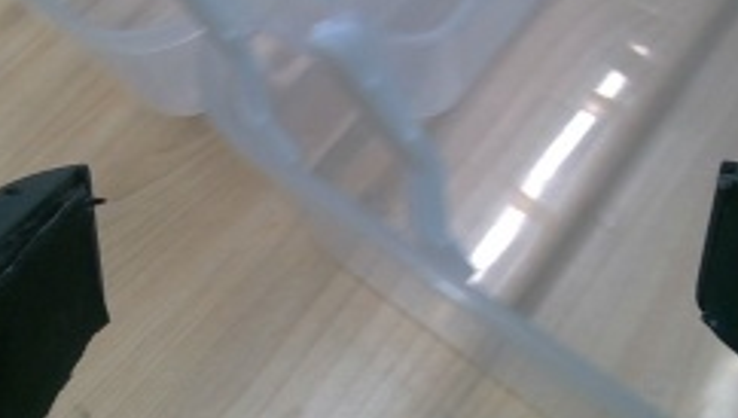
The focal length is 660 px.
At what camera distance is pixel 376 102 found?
0.931ft

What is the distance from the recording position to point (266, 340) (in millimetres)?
250

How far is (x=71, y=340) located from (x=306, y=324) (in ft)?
0.550

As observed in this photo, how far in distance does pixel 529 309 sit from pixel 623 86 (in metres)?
0.101

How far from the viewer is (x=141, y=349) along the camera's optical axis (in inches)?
10.01

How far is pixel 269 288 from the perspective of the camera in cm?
25.7

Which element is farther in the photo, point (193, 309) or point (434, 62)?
point (434, 62)

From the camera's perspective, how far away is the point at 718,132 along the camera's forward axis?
0.847 feet

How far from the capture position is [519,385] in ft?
0.763

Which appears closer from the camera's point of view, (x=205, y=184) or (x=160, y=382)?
(x=160, y=382)

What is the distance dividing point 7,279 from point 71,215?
0.052 feet

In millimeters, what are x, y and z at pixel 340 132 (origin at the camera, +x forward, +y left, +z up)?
(281, 13, 33)

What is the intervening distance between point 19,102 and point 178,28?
0.086 metres

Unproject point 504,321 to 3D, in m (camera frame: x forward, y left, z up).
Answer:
(0.242, -0.047, -0.039)

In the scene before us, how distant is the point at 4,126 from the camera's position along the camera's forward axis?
1.002 ft

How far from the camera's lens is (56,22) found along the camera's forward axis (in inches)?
12.88

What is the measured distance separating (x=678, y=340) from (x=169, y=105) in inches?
8.86

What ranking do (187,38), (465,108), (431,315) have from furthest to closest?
(187,38) → (465,108) → (431,315)

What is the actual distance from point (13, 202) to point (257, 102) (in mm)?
220

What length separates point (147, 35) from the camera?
0.316 m

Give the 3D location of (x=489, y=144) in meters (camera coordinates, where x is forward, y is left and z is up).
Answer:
(0.269, -0.048, 0.026)

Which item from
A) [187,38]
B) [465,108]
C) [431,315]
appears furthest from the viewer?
[187,38]
